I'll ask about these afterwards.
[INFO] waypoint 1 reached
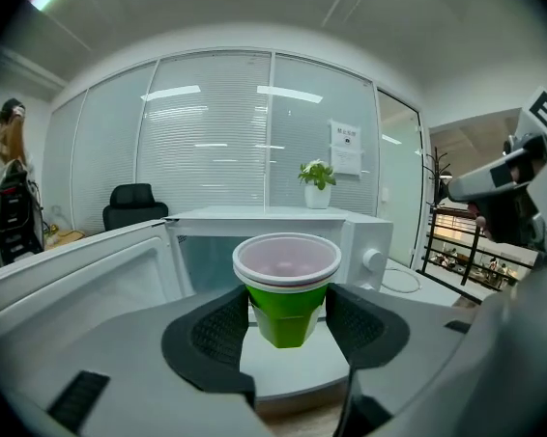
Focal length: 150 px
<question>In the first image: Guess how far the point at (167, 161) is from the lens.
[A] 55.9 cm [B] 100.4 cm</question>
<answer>[B]</answer>
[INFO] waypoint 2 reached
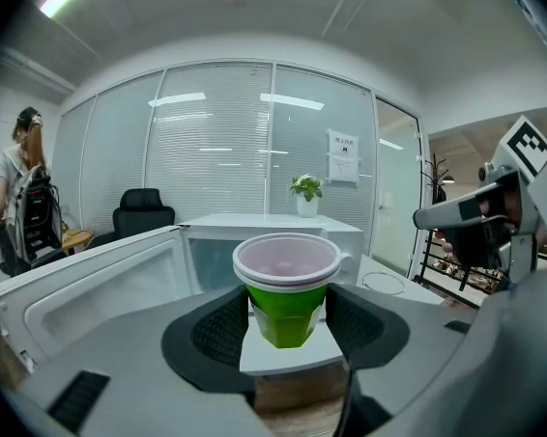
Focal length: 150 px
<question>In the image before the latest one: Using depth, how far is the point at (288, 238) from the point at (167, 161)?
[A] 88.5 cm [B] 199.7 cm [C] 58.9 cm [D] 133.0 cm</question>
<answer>[D]</answer>
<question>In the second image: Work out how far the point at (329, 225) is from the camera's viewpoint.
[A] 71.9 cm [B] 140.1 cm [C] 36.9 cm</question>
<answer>[C]</answer>
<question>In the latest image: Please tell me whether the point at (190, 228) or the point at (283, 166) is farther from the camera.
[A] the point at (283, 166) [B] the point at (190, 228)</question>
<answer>[A]</answer>
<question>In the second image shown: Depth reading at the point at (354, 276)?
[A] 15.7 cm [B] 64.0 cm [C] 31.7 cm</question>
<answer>[C]</answer>
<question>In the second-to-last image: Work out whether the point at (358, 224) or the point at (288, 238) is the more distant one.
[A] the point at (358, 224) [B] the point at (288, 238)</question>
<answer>[A]</answer>
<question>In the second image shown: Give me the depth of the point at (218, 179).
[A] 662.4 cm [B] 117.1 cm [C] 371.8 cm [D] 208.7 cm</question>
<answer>[B]</answer>
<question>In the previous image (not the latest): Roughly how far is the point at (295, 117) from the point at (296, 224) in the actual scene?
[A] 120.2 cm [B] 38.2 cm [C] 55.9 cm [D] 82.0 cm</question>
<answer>[A]</answer>
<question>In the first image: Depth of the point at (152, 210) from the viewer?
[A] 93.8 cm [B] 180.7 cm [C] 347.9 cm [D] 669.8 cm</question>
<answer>[A]</answer>
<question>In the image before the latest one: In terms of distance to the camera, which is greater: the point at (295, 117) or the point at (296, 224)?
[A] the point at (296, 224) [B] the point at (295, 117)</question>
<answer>[B]</answer>
